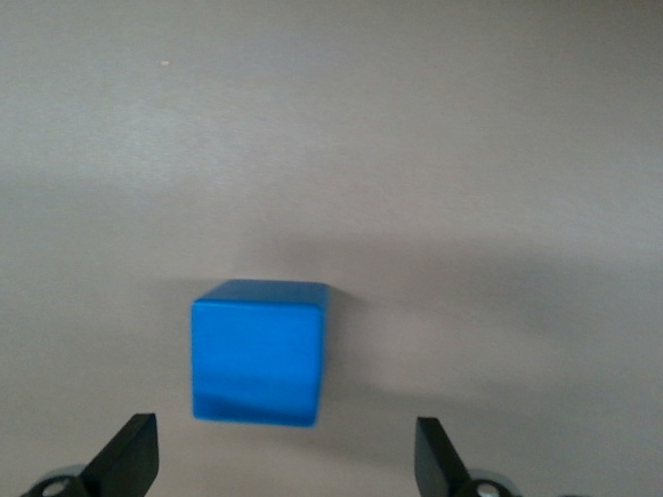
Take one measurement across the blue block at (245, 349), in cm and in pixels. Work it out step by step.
Physical size ~ 5.0 cm
Endpoints: (192, 346), (322, 355)
Size in pixels = sqrt((322 - 192)**2 + (355 - 346)**2) = 130 px
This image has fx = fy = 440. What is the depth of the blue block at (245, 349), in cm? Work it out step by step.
Depth = focal length * physical size / size in pixels = 440 * 5.0 / 130 = 16.9 cm
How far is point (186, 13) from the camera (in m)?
0.197
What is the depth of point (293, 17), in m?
0.194
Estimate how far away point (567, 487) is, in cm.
21.6
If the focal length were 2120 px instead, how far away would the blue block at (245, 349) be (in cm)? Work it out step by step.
Depth = focal length * physical size / size in pixels = 2120 * 5.0 / 130 = 81.5 cm
